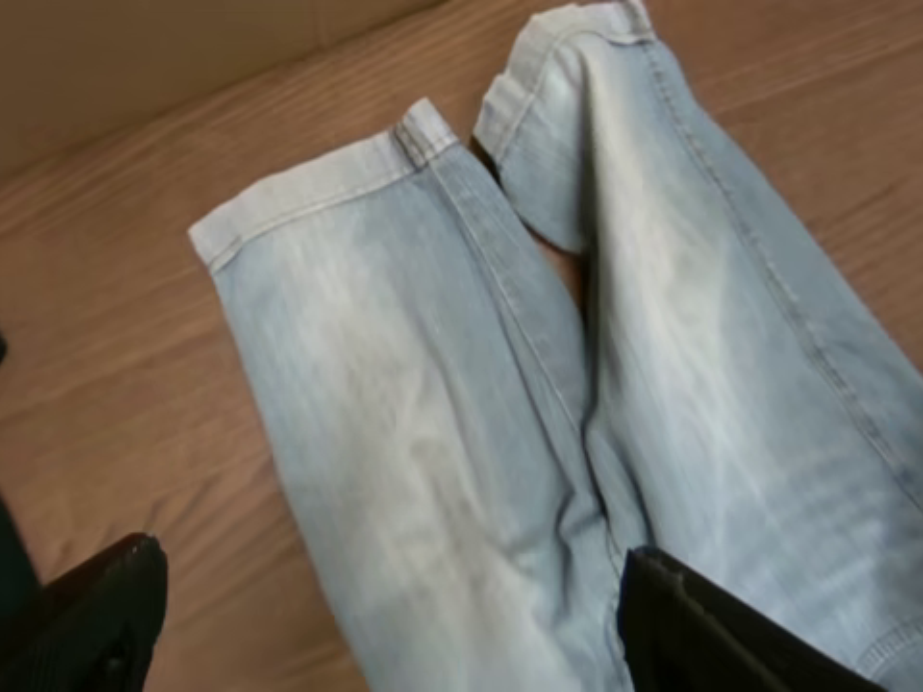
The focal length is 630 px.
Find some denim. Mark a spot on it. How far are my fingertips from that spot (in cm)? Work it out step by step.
Where the fingertips would meet: pixel (393, 569), depth ~ 9.5 cm
Denim: pixel (514, 435), depth ~ 40.0 cm
Forward = object depth - fingertip depth = 40.0 - 9.5 = 30.5 cm
Right of the fingertips ~ 7.5 cm
Down from the fingertips ~ 2.2 cm
Total distance = sqrt(forward**2 + right**2 + down**2) = sqrt(30.5**2 + 7.5**2 + 2.2**2) = 31.5 cm
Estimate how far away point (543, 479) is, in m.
0.395
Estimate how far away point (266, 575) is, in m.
0.384
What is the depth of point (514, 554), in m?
0.386
